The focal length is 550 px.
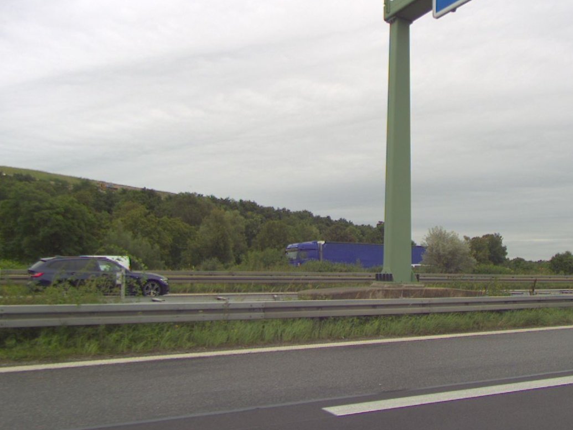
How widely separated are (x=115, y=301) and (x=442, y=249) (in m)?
29.8

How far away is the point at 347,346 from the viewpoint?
8756mm

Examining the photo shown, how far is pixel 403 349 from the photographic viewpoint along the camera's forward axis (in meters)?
8.43

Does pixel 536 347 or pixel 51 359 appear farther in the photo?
pixel 536 347

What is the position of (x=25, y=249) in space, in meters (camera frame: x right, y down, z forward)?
(-28.11, 3.65, 61.43)

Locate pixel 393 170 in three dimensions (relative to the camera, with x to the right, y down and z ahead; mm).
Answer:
(2465, -986, 12472)

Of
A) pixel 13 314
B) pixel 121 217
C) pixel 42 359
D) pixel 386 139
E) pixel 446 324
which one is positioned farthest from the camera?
pixel 121 217

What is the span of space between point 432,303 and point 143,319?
617 cm

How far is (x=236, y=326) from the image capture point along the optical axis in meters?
9.39

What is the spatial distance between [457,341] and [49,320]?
6.62 metres

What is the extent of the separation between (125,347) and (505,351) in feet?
19.5

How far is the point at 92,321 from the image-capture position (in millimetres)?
8716

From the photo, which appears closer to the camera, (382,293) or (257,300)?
(257,300)

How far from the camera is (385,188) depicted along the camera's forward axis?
1247 cm

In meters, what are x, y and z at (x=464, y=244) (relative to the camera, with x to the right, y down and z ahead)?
(11.88, 1.86, 35.47)

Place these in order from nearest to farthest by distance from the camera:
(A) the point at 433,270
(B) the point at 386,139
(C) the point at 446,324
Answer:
1. (C) the point at 446,324
2. (B) the point at 386,139
3. (A) the point at 433,270

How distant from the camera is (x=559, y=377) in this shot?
659 cm

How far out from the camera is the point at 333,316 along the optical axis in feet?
34.4

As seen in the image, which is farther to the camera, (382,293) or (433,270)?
(433,270)

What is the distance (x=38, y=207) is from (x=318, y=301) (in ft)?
181

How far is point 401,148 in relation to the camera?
12.5 meters

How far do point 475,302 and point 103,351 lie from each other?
8235mm

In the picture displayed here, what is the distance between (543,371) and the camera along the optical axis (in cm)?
679
